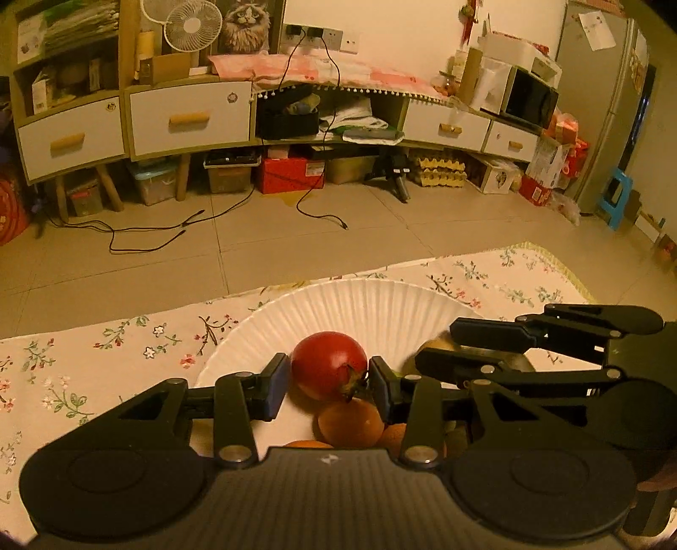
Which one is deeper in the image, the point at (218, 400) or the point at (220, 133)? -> The point at (220, 133).
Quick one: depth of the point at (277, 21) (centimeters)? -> 80.4 centimetres.
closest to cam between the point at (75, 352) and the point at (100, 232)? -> The point at (75, 352).
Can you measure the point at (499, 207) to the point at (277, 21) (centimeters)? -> 125.1 centimetres.
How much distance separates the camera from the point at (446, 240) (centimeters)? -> 101.0 centimetres.
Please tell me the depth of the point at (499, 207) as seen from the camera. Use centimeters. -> 131.1 centimetres.
